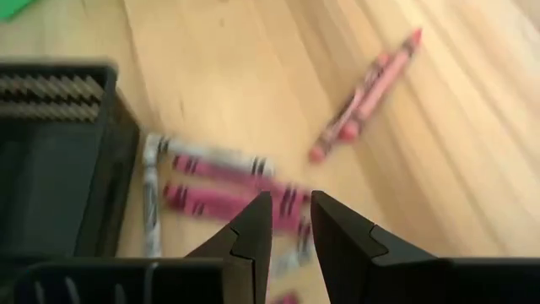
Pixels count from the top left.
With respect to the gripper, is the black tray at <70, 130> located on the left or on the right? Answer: Left
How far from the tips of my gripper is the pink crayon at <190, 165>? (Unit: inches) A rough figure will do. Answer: Around 3 inches
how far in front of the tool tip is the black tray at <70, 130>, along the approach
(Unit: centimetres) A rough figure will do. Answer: Around 8 centimetres
